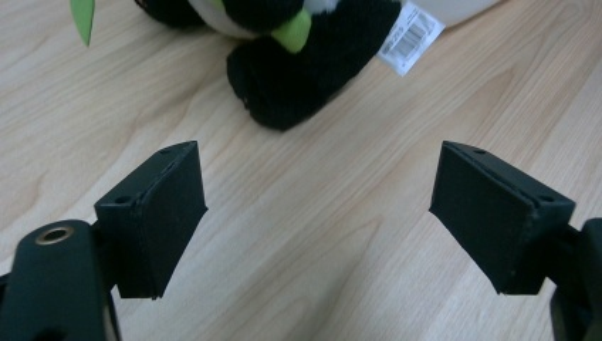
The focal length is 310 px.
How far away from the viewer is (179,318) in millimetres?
123

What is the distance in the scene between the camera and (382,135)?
170 mm

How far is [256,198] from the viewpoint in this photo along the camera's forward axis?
14.9 cm

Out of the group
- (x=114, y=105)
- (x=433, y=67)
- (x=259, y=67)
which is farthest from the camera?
(x=433, y=67)

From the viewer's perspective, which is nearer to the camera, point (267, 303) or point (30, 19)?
point (267, 303)

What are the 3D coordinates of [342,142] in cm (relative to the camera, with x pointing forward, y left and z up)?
(16.6, -2.2, 1.5)

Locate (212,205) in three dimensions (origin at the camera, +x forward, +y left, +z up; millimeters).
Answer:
(146, 42, -16)

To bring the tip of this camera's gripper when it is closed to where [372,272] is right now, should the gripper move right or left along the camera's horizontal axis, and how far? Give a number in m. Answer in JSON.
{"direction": "right", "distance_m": 0.027}

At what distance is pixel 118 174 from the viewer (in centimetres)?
15.2

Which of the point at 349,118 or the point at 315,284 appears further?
the point at 349,118

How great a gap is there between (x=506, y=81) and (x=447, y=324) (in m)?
0.155

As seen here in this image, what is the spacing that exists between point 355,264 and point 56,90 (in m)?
0.192

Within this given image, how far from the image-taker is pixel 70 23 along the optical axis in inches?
8.05

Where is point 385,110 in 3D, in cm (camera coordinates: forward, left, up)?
(17.9, -4.9, 3.5)

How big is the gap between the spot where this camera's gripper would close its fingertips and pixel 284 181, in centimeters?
4.9

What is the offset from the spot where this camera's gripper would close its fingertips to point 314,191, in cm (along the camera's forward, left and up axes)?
(4.4, -0.2, -1.5)

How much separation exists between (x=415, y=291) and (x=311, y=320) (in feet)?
0.150

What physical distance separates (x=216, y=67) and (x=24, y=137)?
0.107 m

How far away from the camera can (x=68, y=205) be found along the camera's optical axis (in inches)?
5.64

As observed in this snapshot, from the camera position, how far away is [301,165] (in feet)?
0.520

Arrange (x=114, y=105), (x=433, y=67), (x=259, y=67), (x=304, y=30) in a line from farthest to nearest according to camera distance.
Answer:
(x=433, y=67) > (x=114, y=105) > (x=259, y=67) > (x=304, y=30)

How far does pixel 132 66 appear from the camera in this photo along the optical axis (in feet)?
0.616

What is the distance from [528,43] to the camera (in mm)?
215

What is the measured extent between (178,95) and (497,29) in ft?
0.741

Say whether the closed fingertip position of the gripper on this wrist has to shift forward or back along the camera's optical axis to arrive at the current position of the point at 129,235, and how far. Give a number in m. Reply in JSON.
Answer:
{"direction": "back", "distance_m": 0.040}

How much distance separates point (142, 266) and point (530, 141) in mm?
198

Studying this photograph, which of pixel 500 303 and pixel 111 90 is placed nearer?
pixel 500 303
